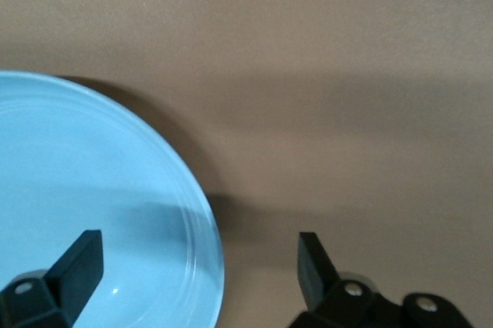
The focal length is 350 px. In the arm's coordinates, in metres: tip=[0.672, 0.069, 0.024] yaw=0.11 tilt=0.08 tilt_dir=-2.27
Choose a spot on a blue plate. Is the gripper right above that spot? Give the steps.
Blue plate: at (47, 161)
Going straight down, the gripper lands at: (205, 231)
Error right in the picture ≈ -0.086 m
Error up in the picture ≈ 0.032 m
Picture right, in the arm's axes = (cos(yaw), sin(yaw)) = (cos(0.11), sin(0.11)) = (0.994, 0.110)
Picture up, in the arm's axes = (-sin(yaw), cos(yaw)) = (-0.110, 0.994)
Move = error right · picture right + error up · picture up = -0.086 · (0.994, 0.110) + 0.032 · (-0.110, 0.994) = (-0.089, 0.022) m
Target = tip + move = (0.672, 0.069) + (-0.089, 0.022) = (0.583, 0.091) m
Length of the move = √((-0.089)² + 0.022²) = 0.092 m
Lined up (within 0.02 m)? 0.092 ≥ 0.02, so no
